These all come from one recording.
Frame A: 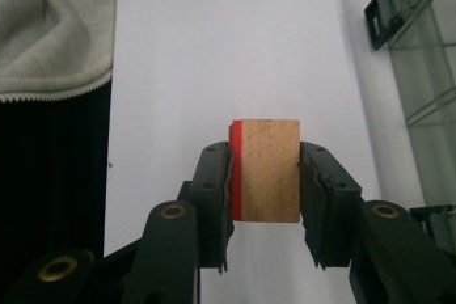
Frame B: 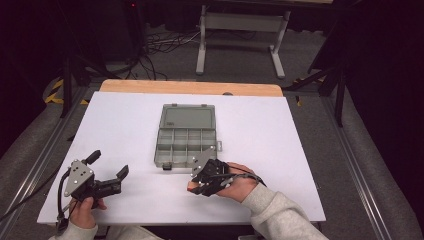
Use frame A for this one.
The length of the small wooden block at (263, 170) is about 3.0 cm.
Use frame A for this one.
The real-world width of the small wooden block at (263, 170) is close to 2.0 cm.
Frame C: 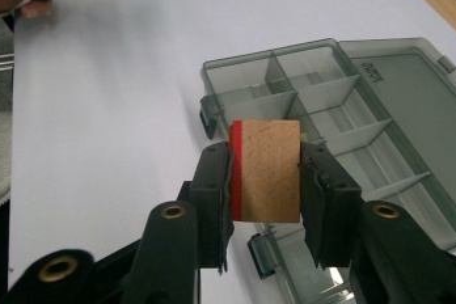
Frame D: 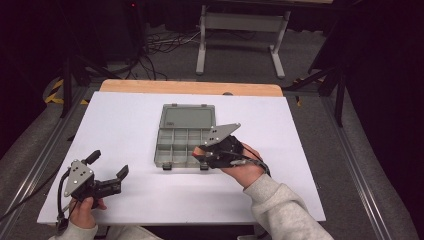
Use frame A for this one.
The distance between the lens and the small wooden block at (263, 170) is 8.2 cm.
